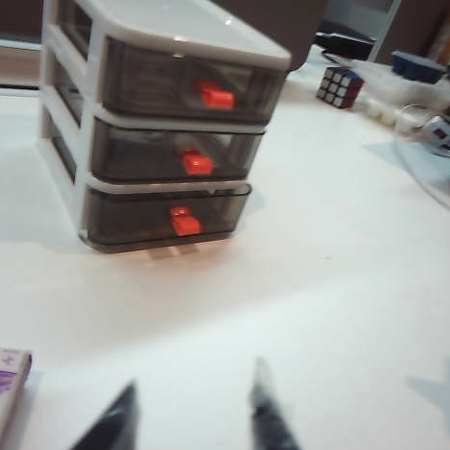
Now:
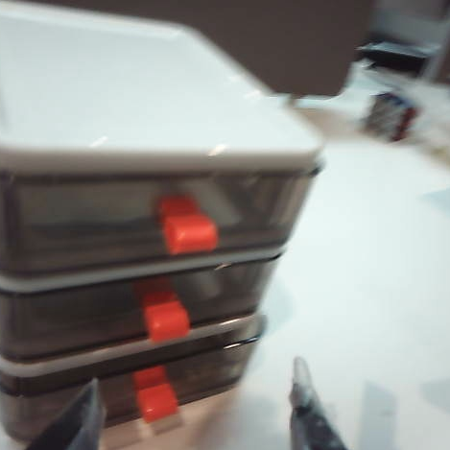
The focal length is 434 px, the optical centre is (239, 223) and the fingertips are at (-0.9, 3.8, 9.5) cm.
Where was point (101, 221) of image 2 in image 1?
[167, 85]
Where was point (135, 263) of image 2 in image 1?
[182, 121]
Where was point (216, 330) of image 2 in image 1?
[222, 186]
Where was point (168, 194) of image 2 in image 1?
[201, 77]
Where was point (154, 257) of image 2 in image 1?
[193, 119]
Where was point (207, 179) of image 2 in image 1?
[225, 70]
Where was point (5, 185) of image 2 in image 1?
[121, 51]
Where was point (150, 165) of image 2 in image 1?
[196, 54]
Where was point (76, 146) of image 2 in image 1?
[162, 34]
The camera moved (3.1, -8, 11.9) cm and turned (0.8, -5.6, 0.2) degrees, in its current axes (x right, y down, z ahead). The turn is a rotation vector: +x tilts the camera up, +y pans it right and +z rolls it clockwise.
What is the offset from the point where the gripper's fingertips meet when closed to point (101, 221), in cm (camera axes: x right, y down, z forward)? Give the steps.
Same point in image 1: (167, 85)
Lens distortion: small
Corrected for the turn = (167, 85) rotated by (-0.8, 5.6, -0.2) degrees = (210, 93)
Disparity in y = 93 − 221 = -128 px
Pixels from centre = 93 − 223 = -130 px
Depth = (focal length × move down − pixels from centre × move ahead) / disparity = (434 × (-8) − (-130) × 11.9) / (-128) = (-3472 − (-1547)) / (-128) = -1925 / (-128) = 15.0 cm
Right of the camera = (x − centre x) × depth / focal length = (101 − 239) × 15.0 / 434 = -4.8 cm
Down from the camera = (y − centre y) × depth / focal length = (221 − 223) × 15.0 / 434 = -0.1 cm
From the fingertips = (right, down, depth) − fingertips = (-4.8, -0.1, 15.0) − (-0.9, 3.8, 9.5) = (-3.9, -3.9, 5.5) cm
If I closed now, would that point be between the fingertips? no
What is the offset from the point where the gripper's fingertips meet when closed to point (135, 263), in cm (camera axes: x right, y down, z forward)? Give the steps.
Same point in image 1: (182, 121)
Lens distortion: small
Corrected for the turn = (182, 121) rotated by (-0.8, 5.6, -0.2) degrees = (225, 128)
Disparity in y = 128 − 263 = -135 px
Pixels from centre = 128 − 223 = -95 px
Depth = (focal length × move down − pixels from centre × move ahead) / disparity = (434 × (-8) − (-95) × 11.9) / (-135) = (-3472 − (-1130.5)) / (-135) = -2341.5 / (-135) = 17.3 cm
Right of the camera = (x − centre x) × depth / focal length = (135 − 239) × 17.3 / 434 = -4.1 cm
Down from the camera = (y − centre y) × depth / focal length = (263 − 223) × 17.3 / 434 = 1.6 cm
From the fingertips = (right, down, depth) − fingertips = (-4.1, 1.6, 17.3) − (-0.9, 3.8, 9.5) = (-3.2, -2.2, 7.8) cm
If I closed now, would that point be between the fingertips? no
